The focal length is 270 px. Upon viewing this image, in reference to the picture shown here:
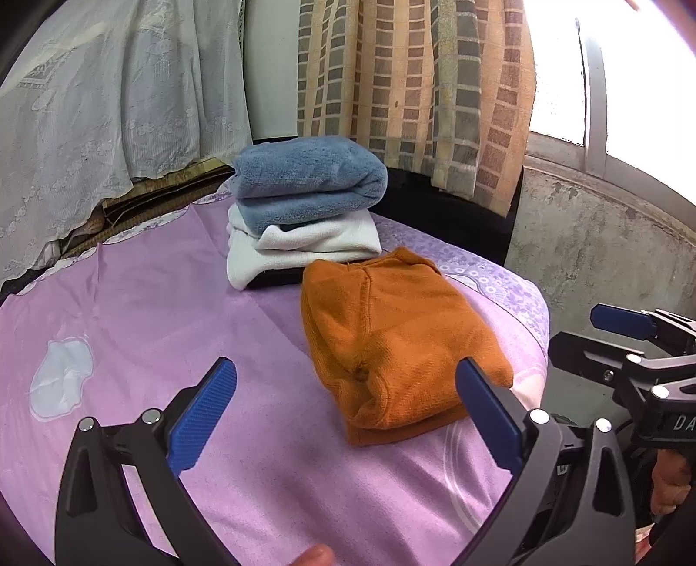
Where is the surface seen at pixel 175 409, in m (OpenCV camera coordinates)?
(-0.056, 0.041, 0.068)

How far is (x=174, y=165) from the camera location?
23.99 inches

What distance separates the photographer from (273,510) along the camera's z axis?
0.124 metres

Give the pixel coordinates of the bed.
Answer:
(152, 305)

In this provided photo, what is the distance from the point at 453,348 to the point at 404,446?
0.265ft

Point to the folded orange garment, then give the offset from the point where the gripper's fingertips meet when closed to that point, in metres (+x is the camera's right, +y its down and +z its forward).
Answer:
(392, 340), offset (0.031, 0.001, 0.042)

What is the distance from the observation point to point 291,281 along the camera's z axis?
331 millimetres

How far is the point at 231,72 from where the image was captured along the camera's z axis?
638mm

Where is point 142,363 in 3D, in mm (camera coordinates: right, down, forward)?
(-214, 82, 214)

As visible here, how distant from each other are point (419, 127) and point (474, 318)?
0.518 meters

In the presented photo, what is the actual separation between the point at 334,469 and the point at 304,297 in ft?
0.484

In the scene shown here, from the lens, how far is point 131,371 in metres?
0.203

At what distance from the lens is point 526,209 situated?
0.494 metres

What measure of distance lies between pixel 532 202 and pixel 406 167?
32.1cm

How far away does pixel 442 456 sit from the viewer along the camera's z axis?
6.03 inches

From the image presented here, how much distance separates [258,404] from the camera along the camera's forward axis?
0.643 ft

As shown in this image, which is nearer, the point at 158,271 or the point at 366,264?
the point at 366,264

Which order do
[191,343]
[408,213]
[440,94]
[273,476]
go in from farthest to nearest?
[408,213] > [440,94] > [191,343] > [273,476]

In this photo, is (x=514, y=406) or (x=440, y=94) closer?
(x=514, y=406)
